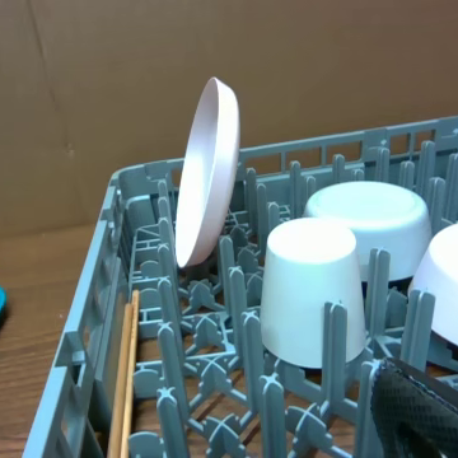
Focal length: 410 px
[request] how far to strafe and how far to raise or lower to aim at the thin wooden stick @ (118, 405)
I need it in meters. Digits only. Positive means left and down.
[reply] [0.038, 0.155]
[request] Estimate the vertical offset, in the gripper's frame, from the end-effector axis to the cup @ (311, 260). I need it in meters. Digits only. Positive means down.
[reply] 0.053
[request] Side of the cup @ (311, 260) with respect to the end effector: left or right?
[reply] right
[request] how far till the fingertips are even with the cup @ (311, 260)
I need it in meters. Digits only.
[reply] 0.152
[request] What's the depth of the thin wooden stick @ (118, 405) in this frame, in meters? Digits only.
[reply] 0.280
